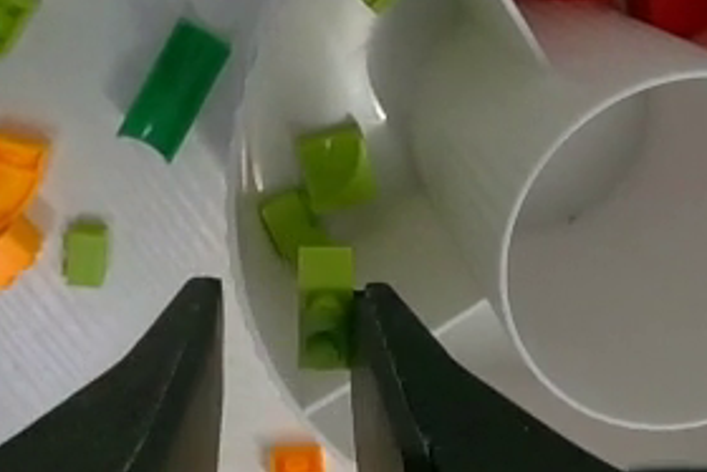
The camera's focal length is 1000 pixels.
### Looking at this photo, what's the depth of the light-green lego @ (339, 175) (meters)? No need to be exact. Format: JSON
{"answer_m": 0.24}

